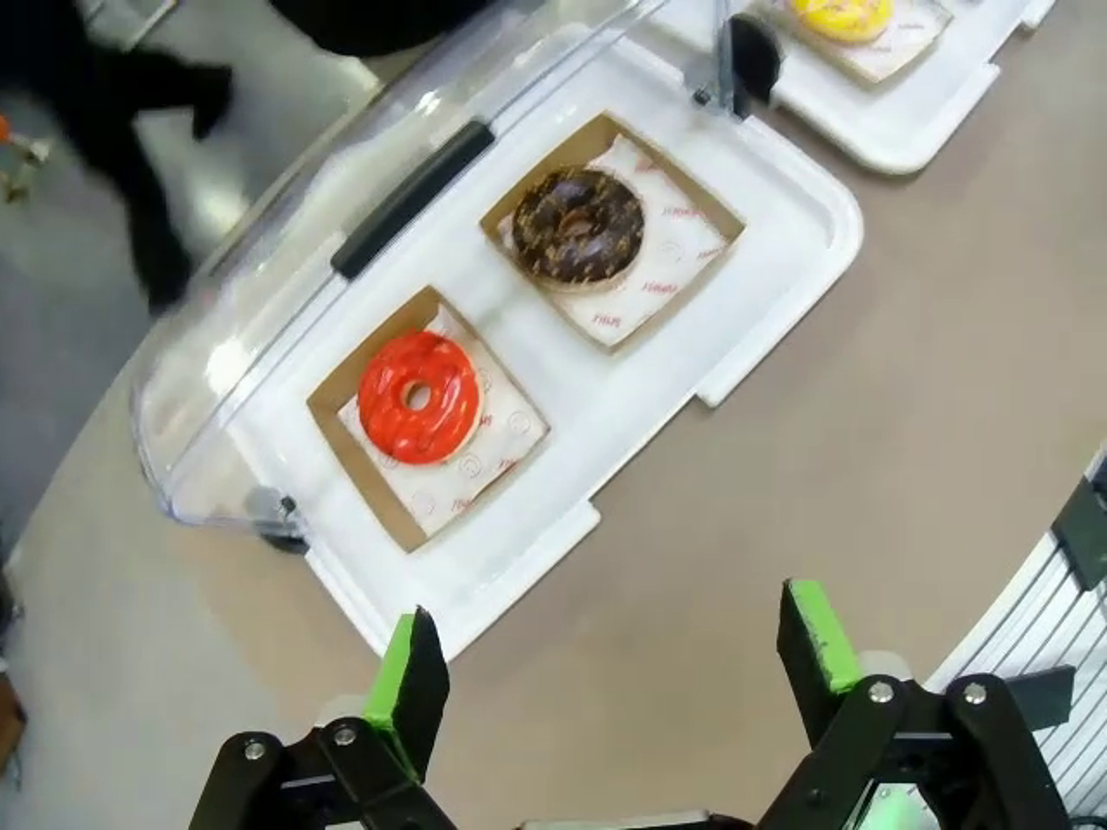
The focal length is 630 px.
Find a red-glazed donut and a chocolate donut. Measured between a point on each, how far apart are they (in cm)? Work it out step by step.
Red-glazed donut: pixel (417, 362), depth: about 41.8 cm
Chocolate donut: pixel (578, 223), depth: about 41.4 cm
Difference in the image plane: about 14.5 cm
Depth difference = 41.8 - 41.4 = 0.4 cm
Distance = sqrt(difference in the image plane^2 + depth difference^2) = sqrt(14.5^2 + 0.4^2) = 14.5 cm
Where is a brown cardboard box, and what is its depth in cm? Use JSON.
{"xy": [594, 139], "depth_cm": 43.0}
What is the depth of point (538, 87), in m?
0.264
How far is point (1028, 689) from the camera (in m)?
0.439
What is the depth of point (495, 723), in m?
0.412
